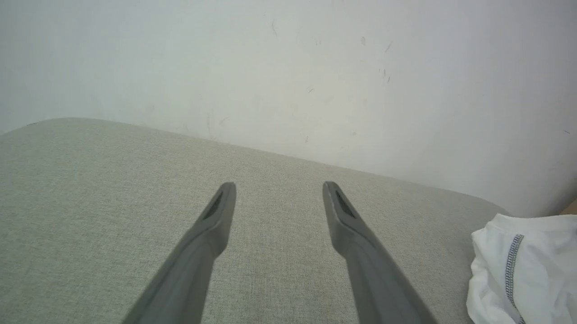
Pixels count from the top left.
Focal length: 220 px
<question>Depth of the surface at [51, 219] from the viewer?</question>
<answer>about 20.2 cm</answer>
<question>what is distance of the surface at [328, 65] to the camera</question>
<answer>about 51.7 cm</answer>
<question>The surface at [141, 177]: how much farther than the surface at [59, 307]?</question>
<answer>about 13.6 cm</answer>
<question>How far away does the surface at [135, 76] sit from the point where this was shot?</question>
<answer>about 51.6 cm</answer>
